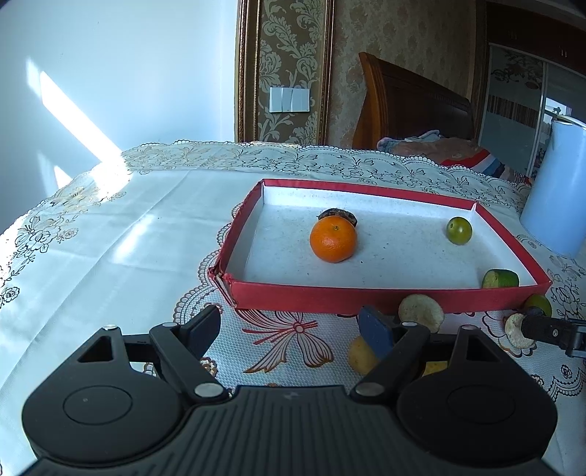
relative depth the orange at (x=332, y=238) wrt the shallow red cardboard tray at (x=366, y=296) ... 5.8 centimetres
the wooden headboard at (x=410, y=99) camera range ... 121.8 centimetres
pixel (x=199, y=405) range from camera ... 5.4 centimetres
